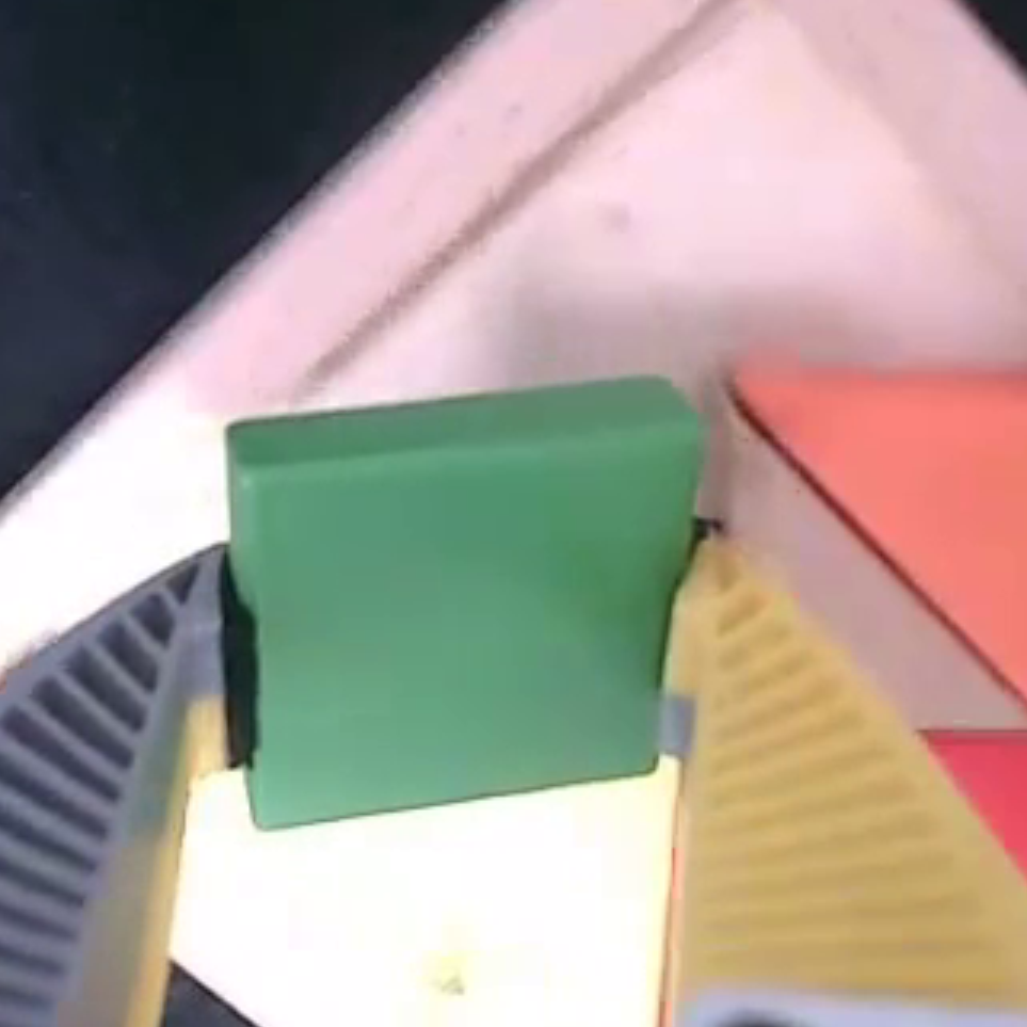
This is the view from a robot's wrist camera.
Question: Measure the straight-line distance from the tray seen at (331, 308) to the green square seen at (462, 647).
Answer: Measured in 3D, the distance from the tray seen at (331, 308) to the green square seen at (462, 647) is 3.3 centimetres.

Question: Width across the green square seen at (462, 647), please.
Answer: The real width of the green square seen at (462, 647) is roughly 3.7 centimetres.

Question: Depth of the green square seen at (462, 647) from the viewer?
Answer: Looking through the camera, the green square seen at (462, 647) is about 12.0 centimetres away.

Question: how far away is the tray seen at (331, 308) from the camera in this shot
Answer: In camera coordinates, the tray seen at (331, 308) has a depth of 13.3 centimetres.

